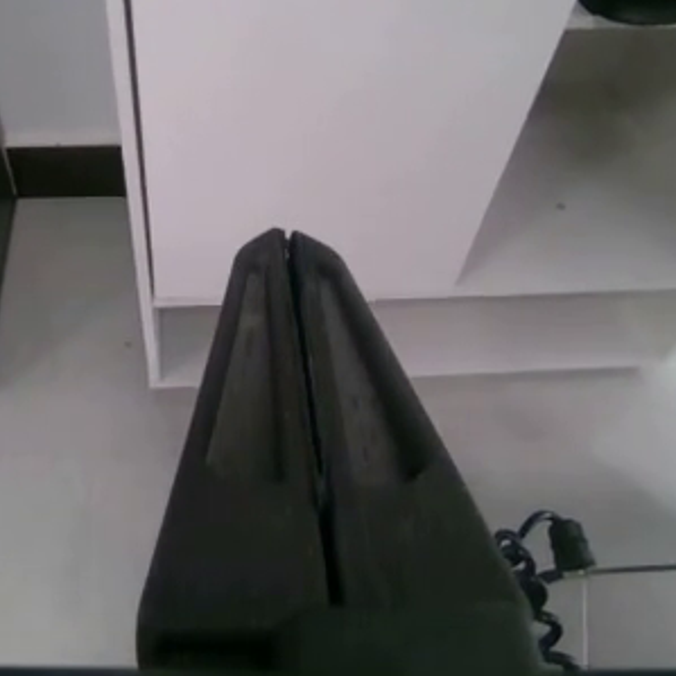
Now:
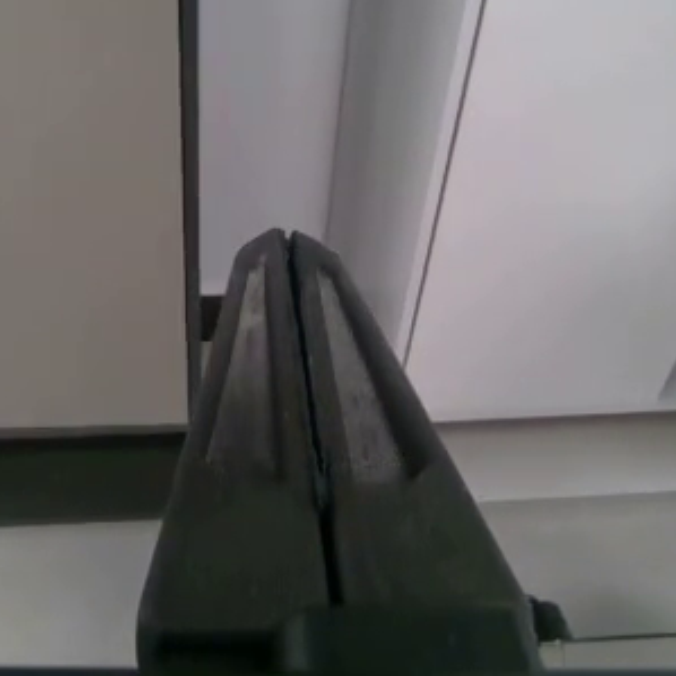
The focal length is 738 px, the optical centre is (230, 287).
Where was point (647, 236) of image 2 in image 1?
[409, 105]
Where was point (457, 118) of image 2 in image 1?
out of view
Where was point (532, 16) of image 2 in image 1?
out of view
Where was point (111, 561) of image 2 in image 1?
out of view
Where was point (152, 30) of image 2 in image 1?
out of view
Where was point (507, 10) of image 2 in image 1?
out of view
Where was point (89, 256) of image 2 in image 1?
out of view
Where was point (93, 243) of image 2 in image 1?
out of view
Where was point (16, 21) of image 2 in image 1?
out of view
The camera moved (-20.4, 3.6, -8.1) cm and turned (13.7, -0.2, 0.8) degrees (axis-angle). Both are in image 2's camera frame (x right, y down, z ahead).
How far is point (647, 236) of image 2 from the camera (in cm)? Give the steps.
In image 1: (409, 105)
Lens distortion: small
With the camera's turn undone = (409, 105) rotated by (-13.7, 0.2, -0.8) degrees = (405, 283)
Parallax in x = 405 - 647 = -242 px
Pixels from centre = 405 - 230 = 175 px
Depth = (focal length · move right - pixels from centre · move ahead) / parallax = (738 · (-20.4) - 175 · (-8.1)) / (-242) = (-15055.2 - (-1417.5)) / (-242) = -13637.7 / (-242) = 56.4 cm
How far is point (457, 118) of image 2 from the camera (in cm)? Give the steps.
In image 1: out of view, so can't triangulate
Depth by eye ≈ 48.5 cm
